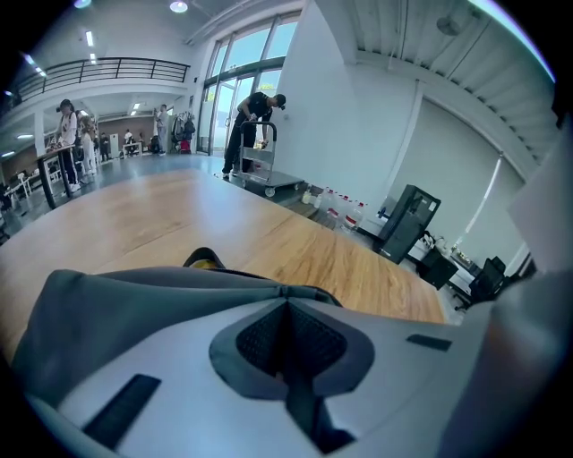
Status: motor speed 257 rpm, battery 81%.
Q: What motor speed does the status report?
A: The reported motor speed is 257 rpm.
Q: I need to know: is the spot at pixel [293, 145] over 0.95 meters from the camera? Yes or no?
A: Yes.
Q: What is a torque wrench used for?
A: A torque wrench is used to tighten bolts or nuts to a specific torque.
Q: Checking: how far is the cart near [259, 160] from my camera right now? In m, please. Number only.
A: 1.521
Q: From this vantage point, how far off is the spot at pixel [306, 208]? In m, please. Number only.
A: 2.054
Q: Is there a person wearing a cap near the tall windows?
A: Yes, there is.
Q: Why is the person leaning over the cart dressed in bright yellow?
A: The person leaning over the cart is dressed in dark clothes, not bright yellow.
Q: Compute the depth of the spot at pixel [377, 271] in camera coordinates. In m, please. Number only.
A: 0.239
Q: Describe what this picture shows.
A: A wide-angle view of a bright indoor space with a wooden table in front, a person bending over a cart by tall windows, and other people in the background on the left.
